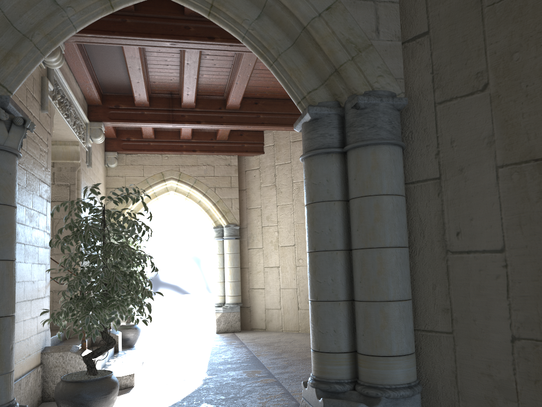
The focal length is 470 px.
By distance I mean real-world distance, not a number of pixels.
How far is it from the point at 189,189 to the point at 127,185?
38.8 inches

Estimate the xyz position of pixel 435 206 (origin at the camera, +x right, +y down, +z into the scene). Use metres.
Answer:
(0.74, -0.08, 2.10)

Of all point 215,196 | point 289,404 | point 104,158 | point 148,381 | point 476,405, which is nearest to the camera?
point 476,405

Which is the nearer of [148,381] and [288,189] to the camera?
[148,381]

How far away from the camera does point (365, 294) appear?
206 centimetres

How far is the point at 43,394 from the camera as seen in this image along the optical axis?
12.2 ft

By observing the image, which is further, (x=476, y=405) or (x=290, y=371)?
(x=290, y=371)

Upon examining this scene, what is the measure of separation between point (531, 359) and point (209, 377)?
3202 mm

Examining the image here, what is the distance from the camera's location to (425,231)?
214 centimetres

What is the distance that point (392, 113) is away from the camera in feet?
6.96

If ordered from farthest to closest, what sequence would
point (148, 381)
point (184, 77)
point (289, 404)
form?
point (184, 77)
point (148, 381)
point (289, 404)

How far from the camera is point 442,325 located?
2059 millimetres

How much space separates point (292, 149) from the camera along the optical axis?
7.60 meters

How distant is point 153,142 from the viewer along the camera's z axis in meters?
7.55

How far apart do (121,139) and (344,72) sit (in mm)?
6015

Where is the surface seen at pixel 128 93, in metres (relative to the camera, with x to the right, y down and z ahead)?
(-1.83, -1.70, 6.03)

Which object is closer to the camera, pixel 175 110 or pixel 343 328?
pixel 343 328

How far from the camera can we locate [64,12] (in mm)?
2060

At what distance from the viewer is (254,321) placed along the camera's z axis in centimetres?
781

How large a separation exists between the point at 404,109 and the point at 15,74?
1764mm

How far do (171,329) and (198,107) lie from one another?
13.5 feet

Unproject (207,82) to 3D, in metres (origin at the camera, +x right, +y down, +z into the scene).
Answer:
(-0.79, -1.78, 5.83)

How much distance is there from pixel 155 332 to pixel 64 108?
4514 millimetres
